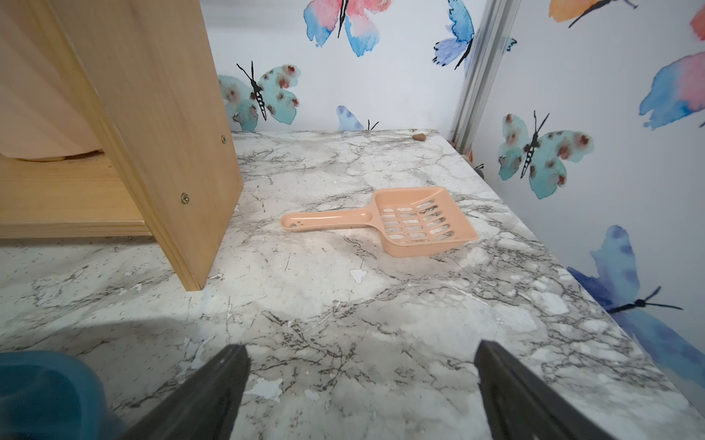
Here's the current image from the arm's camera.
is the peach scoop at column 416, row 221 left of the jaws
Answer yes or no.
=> no
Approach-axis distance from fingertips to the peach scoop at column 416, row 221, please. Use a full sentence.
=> The forward distance from the fingertips along the approach axis to the peach scoop at column 416, row 221 is 18.7 cm.
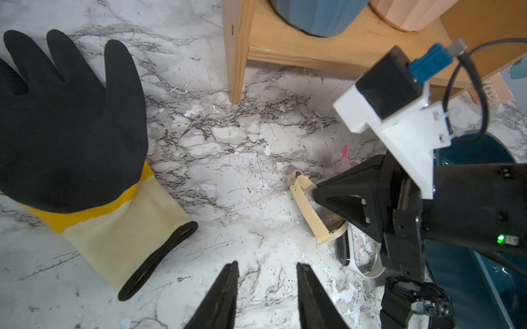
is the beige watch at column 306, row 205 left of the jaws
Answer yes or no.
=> no
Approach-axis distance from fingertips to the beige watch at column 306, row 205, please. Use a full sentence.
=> The forward distance from the fingertips along the approach axis to the beige watch at column 306, row 205 is 9.4 cm.
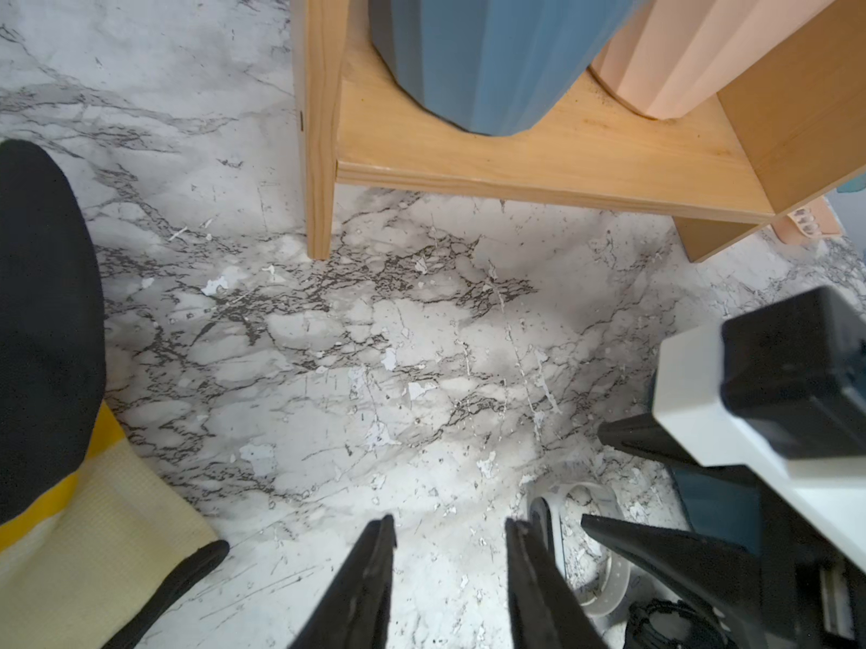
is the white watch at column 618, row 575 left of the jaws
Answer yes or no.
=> no
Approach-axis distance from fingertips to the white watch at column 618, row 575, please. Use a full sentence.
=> The forward distance from the fingertips along the approach axis to the white watch at column 618, row 575 is 7.4 cm.
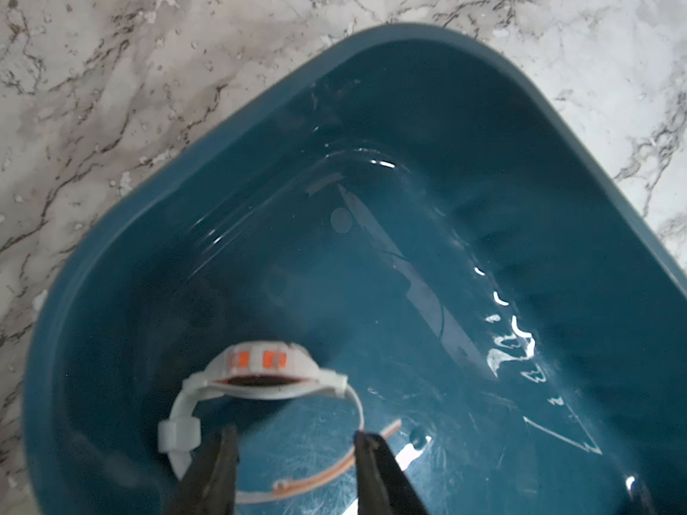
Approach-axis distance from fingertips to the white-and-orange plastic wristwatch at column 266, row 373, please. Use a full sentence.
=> The forward distance from the fingertips along the approach axis to the white-and-orange plastic wristwatch at column 266, row 373 is 3.3 cm.
